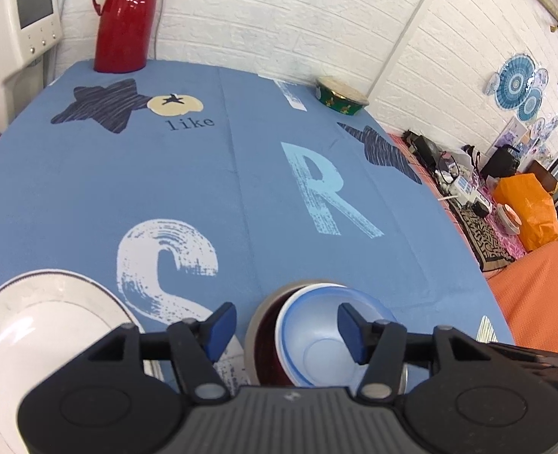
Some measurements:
**From the camera, how far is point (368, 224)? [inches]**
16.1 in

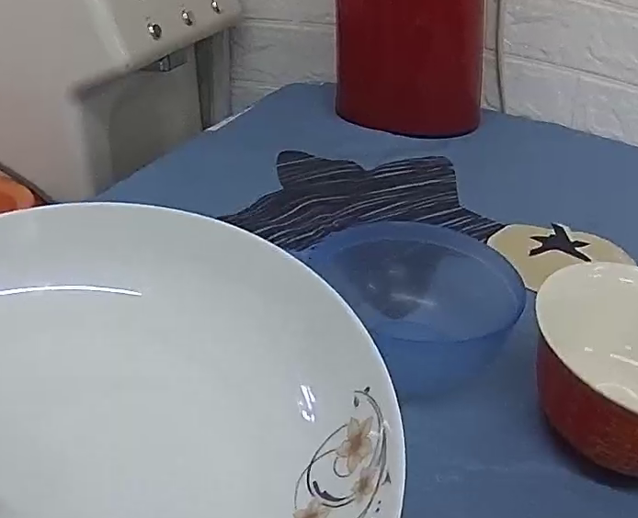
**From the camera, how far is point (425, 146)? [inches]**
22.6 in

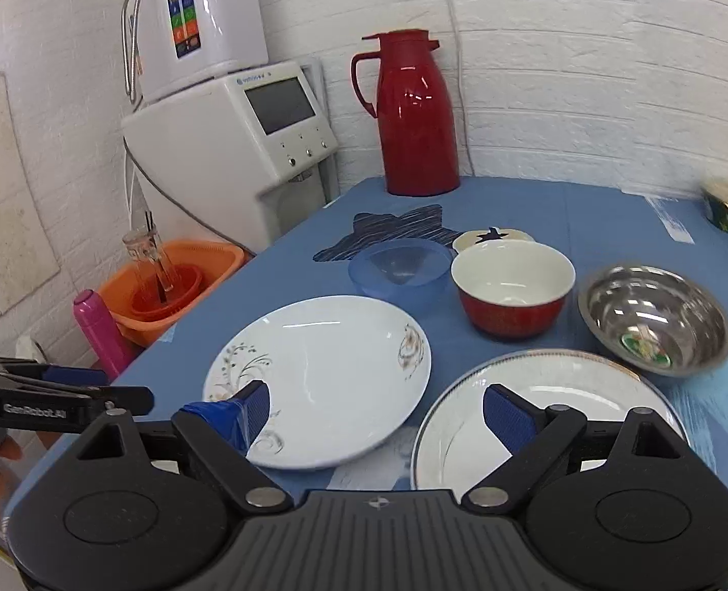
**From the camera, how far is point (446, 171)? [inches]**
24.6 in

